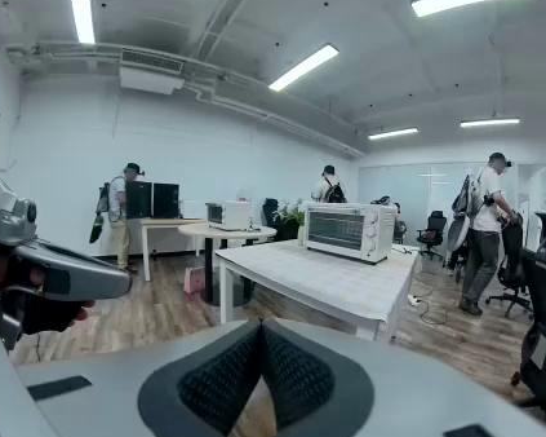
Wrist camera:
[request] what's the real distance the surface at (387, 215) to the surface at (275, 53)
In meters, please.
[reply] Approx. 3.82 m
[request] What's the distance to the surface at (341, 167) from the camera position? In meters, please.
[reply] Approx. 6.07 m
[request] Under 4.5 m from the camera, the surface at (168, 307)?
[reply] Yep
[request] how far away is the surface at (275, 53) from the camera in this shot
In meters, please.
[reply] Approx. 3.09 m
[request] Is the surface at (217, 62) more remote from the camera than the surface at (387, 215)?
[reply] Yep
